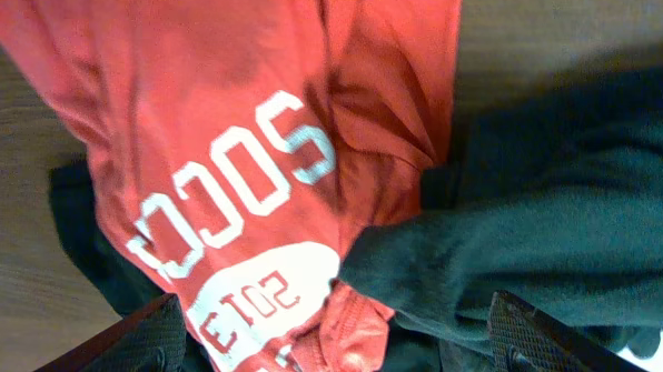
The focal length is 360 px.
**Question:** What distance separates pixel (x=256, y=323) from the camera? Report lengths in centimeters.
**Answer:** 24.3cm

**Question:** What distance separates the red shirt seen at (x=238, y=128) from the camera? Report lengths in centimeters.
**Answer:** 19.8cm

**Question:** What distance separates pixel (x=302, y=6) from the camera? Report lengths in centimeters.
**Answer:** 17.5cm

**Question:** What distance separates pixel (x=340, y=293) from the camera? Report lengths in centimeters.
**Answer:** 22.9cm

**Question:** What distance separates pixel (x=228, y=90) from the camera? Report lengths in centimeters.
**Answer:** 19.1cm

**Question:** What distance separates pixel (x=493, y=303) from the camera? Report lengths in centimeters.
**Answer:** 9.3cm

